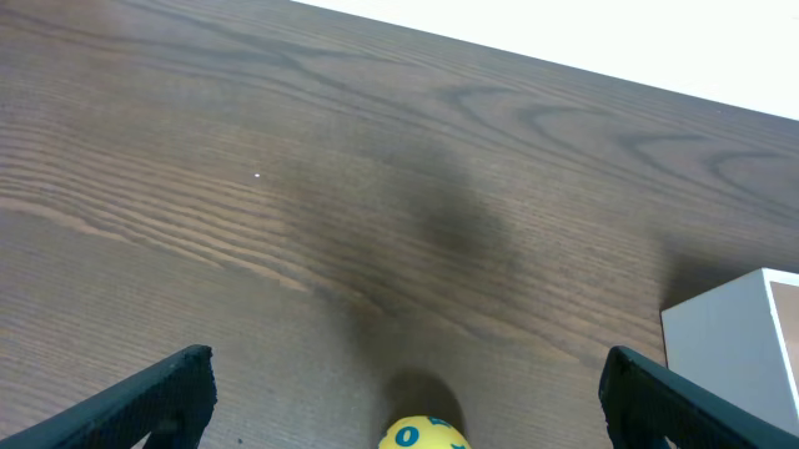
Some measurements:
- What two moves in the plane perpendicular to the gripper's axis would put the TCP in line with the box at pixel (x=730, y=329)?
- It's 8.8 in right and 4.4 in down.
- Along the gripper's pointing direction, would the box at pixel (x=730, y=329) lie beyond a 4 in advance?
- Yes.
